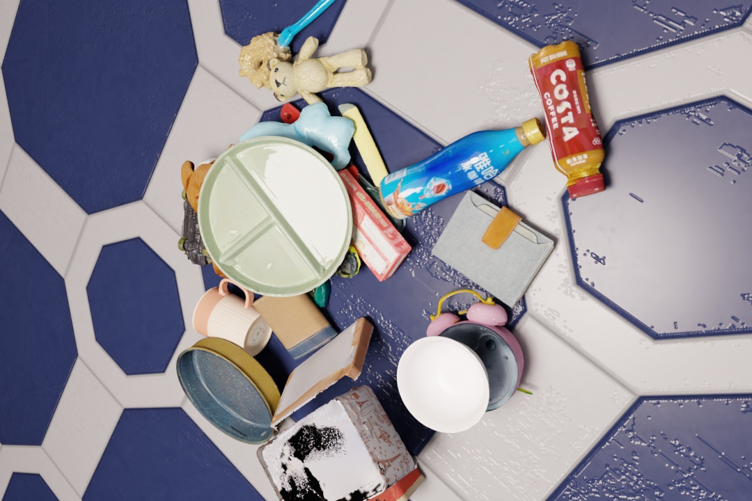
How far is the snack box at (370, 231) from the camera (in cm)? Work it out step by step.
Edges: (338, 171), (406, 256)
Real size ≈ 15.4 cm
Apparent size = √((406 - 338)² + (256 - 171)²) = 109 px
Focal length ≈ 640 px
Depth = focal length × real size / apparent size = 640 × 15.4 / 109 = 90.4 cm
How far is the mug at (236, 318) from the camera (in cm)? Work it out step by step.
Edges: (201, 296), (260, 351)
Real size ≈ 13.0 cm
Apparent size = √((260 - 201)² + (351 - 296)²) = 81 px
Depth = focal length × real size / apparent size = 640 × 13.0 / 81 = 102.7 cm
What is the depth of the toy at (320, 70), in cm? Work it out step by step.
Edges: (268, 87), (367, 53)
Real size ≈ 14.8 cm
Apparent size = √((367 - 268)² + (87 - 53)²) = 105 px
Depth = focal length × real size / apparent size = 640 × 14.8 / 105 = 90.2 cm
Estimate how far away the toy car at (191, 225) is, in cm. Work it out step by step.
Edges: (182, 191), (204, 266)
Real size ≈ 13.1 cm
Apparent size = √((204 - 182)² + (266 - 191)²) = 78 px
Depth = focal length × real size / apparent size = 640 × 13.1 / 78 = 107.5 cm
